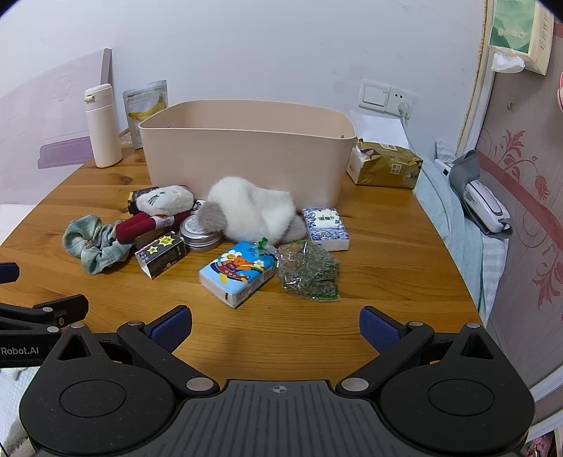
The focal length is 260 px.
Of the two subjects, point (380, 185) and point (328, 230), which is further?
point (380, 185)

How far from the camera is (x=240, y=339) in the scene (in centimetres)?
21.4

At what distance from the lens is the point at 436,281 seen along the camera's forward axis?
0.283 m

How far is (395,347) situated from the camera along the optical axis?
7.4cm

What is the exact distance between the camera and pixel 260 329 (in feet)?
0.732

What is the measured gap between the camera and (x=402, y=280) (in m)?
0.280

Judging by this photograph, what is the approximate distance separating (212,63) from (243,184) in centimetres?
57.6

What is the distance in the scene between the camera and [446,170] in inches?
21.19

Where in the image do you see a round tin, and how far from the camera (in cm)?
(199, 234), 28.3 cm

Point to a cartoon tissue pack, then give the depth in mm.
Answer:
(238,274), 241 mm

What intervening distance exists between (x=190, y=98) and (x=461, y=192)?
774 millimetres

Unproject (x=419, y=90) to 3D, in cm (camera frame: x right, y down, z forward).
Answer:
(42.8, -47.9, 61.2)

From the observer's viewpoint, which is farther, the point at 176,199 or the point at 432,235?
the point at 432,235

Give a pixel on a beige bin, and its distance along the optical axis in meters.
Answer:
(243, 155), 0.290 meters

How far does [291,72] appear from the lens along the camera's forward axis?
2.027ft

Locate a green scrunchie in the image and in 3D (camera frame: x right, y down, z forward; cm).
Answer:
[93, 246], at (-21.3, -0.1, 24.8)

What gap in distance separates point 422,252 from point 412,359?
0.296 meters

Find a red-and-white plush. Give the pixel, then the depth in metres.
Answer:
(155,211), 0.275 metres

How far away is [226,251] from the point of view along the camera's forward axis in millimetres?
266

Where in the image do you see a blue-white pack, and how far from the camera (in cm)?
(326, 229), 30.4 cm

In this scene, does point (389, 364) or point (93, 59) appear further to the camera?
point (93, 59)

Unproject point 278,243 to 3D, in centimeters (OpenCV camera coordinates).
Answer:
(-0.2, -0.4, 29.9)

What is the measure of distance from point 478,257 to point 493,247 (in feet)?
0.168
